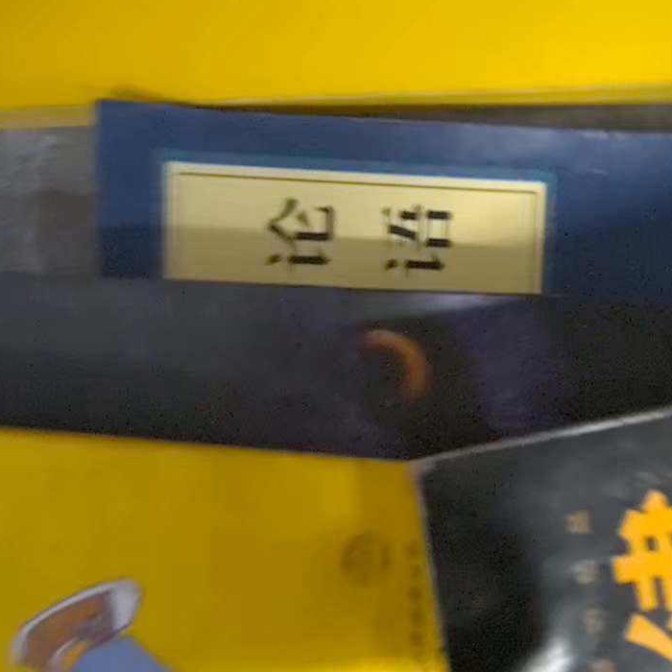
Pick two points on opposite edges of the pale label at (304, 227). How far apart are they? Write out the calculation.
Actual size: about 9.1 cm
Edge pixels: (161, 220), (545, 240)
Apparent size = sqrt((545 - 161)^2 + (240 - 220)^2) = 385 px
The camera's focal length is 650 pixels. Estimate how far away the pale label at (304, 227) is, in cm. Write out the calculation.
Distance from the camera = focal length * actual size / apparent size = 650 * 9.1 / 385 = 15.4 cm
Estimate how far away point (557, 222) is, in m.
0.157
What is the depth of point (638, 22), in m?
0.171
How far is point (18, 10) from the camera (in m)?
0.152
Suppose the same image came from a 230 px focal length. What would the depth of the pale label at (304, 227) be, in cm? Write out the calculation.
Distance from the camera = focal length * actual size / apparent size = 230 * 9.1 / 385 = 5.4 cm
